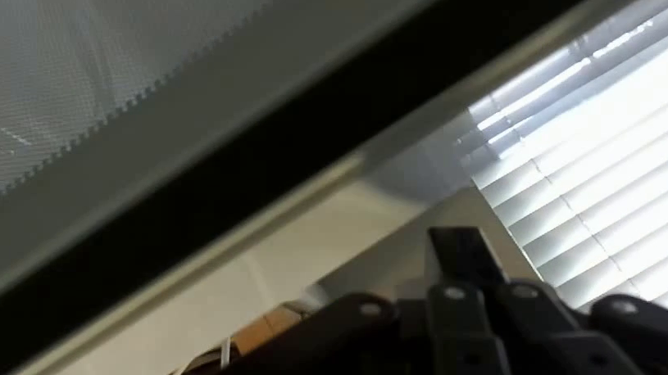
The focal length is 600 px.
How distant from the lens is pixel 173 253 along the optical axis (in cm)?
13.7

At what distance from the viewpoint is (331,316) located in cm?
11.7

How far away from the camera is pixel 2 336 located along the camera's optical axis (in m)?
0.144

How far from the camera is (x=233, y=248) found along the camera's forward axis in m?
0.136

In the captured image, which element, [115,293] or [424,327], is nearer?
[424,327]

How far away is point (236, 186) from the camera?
0.136 m

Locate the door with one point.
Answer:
(60, 69)

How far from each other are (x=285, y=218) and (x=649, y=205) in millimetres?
968

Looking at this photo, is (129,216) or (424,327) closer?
(424,327)

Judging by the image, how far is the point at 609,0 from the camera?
0.120 metres

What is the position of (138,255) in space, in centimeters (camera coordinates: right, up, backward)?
(-4.5, -1.6, -14.0)

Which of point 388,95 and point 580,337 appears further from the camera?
point 388,95

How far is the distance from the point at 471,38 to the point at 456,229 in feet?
0.189

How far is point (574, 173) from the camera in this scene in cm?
100.4

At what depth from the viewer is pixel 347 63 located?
13.4 centimetres

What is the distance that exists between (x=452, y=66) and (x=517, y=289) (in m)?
0.049

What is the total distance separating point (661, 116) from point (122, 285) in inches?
40.22

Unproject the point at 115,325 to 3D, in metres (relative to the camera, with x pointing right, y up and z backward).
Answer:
(-0.051, -0.032, -0.140)
